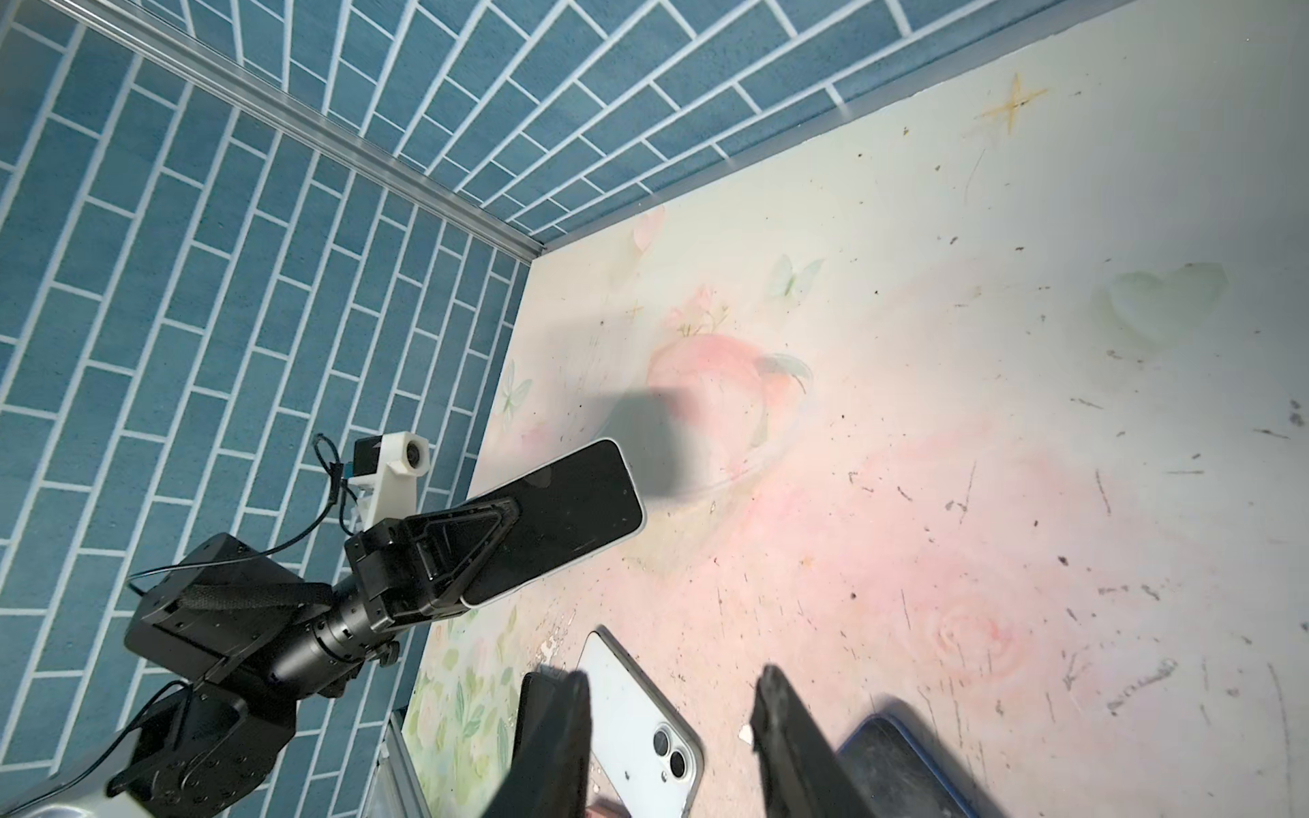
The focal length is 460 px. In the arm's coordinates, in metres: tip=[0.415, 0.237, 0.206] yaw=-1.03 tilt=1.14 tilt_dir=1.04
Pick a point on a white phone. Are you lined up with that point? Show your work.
White phone: pixel (638, 737)
Spot straight below the gripper: (661, 691)
Error right in the image ≈ -0.221 m
Error up in the image ≈ -0.039 m
Image right, in the arm's axes = (cos(yaw), sin(yaw)) = (cos(-1.03), sin(-1.03)) = (0.515, -0.857)
Image up, in the arm's axes = (-sin(yaw), cos(yaw)) = (0.857, 0.515)
Move = error right × image right + error up × image up = -0.221 × (0.515, -0.857) + (-0.039) × (0.857, 0.515) = (-0.147, 0.169) m
Target = tip + move = (0.415, 0.237) + (-0.147, 0.169) = (0.268, 0.406) m
Length of the move = √((-0.147)² + 0.169²) = 0.224 m
Lined up (within 0.02 m)? 0.224 ≥ 0.02, so no
